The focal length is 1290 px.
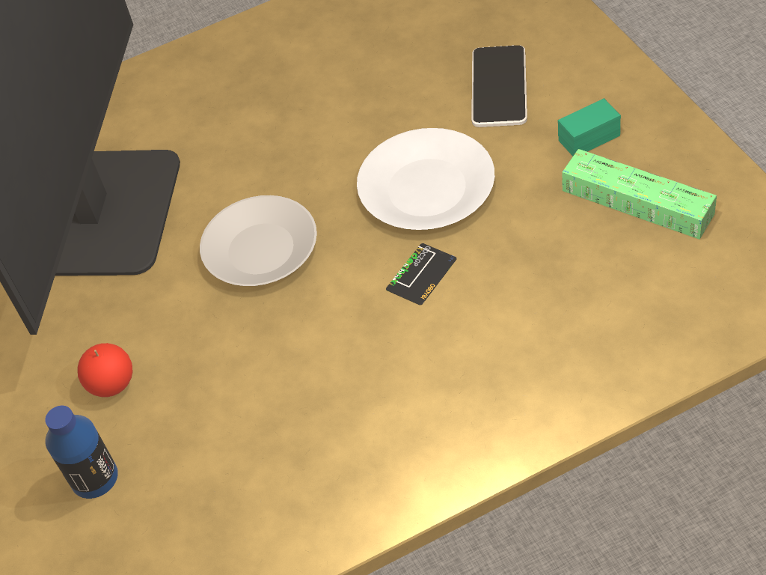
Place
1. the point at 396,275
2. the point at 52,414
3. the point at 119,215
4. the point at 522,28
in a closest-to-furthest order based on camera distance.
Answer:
the point at 52,414
the point at 396,275
the point at 119,215
the point at 522,28

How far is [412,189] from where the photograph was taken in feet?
5.605

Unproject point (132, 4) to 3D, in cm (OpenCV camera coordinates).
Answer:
(-62.2, -70.0, 320.9)

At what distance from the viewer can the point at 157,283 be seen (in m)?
1.667

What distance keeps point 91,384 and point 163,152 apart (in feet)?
1.350

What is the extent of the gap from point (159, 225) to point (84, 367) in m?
0.264

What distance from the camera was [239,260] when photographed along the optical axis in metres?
1.669

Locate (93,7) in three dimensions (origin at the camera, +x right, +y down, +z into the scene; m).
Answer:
(-0.379, -0.367, 1.698)

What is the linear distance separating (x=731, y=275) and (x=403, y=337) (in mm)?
402

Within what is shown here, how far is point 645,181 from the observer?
5.320 feet

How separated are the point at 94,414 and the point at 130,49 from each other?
1730 millimetres

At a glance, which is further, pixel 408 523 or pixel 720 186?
pixel 720 186

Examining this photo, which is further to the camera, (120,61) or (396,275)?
(120,61)

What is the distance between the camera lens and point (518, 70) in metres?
1.817

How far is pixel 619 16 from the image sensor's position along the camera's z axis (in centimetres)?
295.7

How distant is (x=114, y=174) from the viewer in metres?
1.787

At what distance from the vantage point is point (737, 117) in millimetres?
2715
